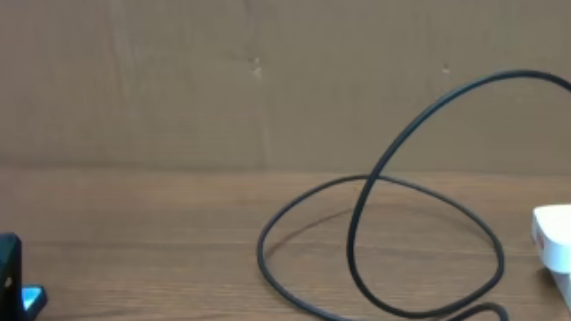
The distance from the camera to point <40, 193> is 0.646 m.
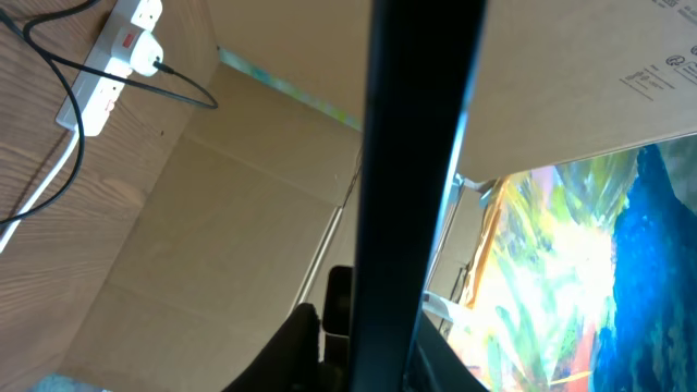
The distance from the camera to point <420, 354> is 0.066 m.
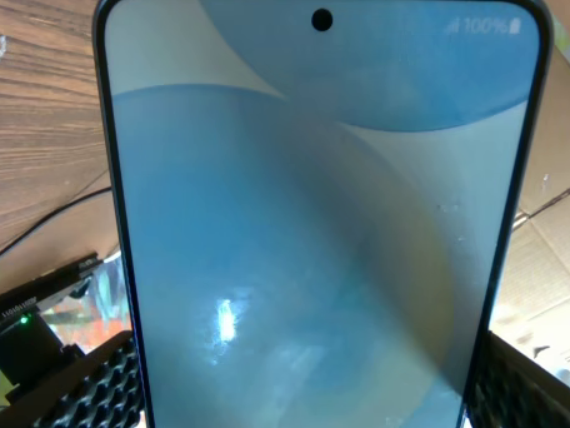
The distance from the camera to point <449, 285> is 0.082 m.
